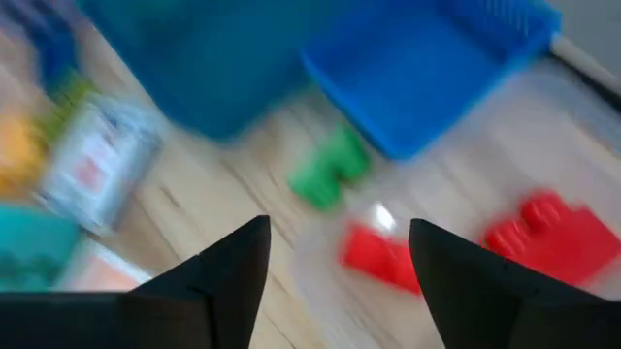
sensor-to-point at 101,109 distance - 0.281 metres
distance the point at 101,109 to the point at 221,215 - 0.148 metres
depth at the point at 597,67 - 0.259 metres
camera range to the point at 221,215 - 0.263 metres
